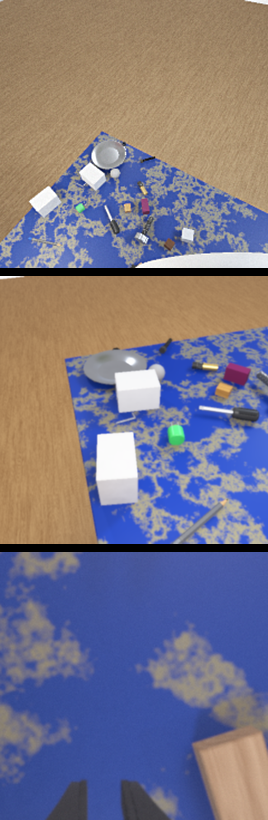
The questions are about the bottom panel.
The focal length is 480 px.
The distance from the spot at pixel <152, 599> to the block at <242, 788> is 88 millimetres.
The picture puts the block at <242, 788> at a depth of 207 millimetres.
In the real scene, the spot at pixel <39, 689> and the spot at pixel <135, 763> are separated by 55 millimetres, point to point.
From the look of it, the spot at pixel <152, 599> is 210 millimetres from the camera.
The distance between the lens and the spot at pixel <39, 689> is 209 millimetres.
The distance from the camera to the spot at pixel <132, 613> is 210 millimetres.
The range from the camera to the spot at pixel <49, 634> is 207 millimetres.
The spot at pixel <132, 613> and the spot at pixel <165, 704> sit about 42 millimetres from each other.
